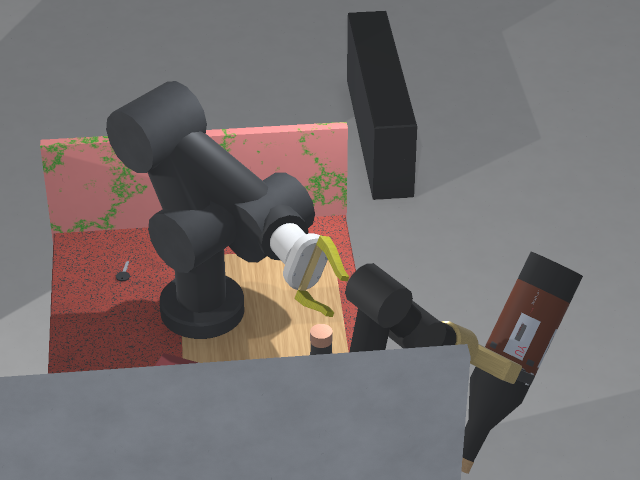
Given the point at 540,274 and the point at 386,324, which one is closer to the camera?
the point at 386,324

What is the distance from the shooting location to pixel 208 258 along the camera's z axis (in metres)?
2.514

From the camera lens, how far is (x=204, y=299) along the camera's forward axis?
2570mm

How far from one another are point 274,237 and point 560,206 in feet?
6.394

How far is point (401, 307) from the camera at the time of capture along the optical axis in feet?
6.024

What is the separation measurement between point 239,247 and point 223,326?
0.138m

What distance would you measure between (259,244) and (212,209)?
9.1cm

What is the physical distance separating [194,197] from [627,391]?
160.1 cm

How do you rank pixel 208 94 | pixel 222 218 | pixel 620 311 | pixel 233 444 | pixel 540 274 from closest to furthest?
pixel 233 444, pixel 540 274, pixel 222 218, pixel 620 311, pixel 208 94

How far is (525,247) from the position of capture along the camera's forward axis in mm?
4143

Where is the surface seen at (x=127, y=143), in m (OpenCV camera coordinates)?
(-0.294, -0.148, 2.444)

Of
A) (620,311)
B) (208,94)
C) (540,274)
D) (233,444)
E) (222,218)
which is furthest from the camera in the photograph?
(208,94)

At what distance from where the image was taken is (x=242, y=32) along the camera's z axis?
498.0 centimetres

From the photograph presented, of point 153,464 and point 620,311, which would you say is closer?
point 153,464

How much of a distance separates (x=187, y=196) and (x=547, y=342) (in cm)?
66.1

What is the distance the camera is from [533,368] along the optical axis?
2090mm

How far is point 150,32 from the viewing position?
4980 millimetres

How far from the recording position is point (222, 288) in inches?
101.77

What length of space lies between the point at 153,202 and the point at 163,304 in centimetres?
31.8

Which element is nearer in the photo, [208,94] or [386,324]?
[386,324]

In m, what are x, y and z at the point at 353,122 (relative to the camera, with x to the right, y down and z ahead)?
(0.096, -0.338, 4.592)

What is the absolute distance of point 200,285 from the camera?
8.369 ft

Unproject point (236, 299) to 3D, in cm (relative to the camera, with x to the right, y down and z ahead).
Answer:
(-13.6, 9.7, 261.2)
